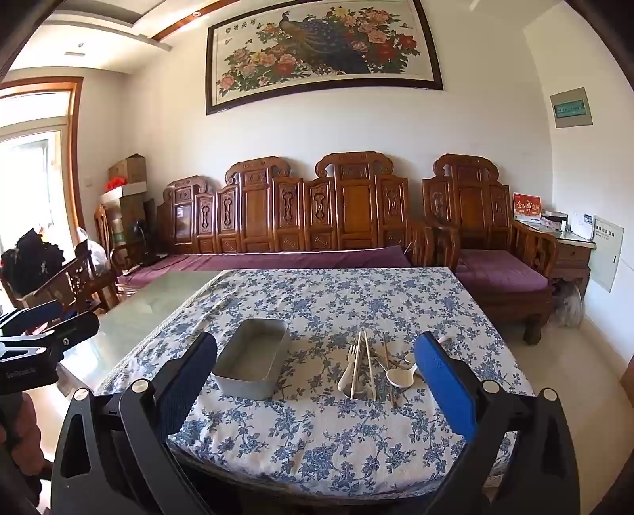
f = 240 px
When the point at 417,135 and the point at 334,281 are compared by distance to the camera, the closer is the point at 334,281.
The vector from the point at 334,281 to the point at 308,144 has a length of 3.7 feet.
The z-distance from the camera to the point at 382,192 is 4.9 feet.
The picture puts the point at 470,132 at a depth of 4.2 feet.
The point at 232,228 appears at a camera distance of 5.7 feet.
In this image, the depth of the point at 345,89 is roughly 4.5 feet.
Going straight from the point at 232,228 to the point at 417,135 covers 4.9 feet.
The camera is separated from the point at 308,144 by 5.1 feet.
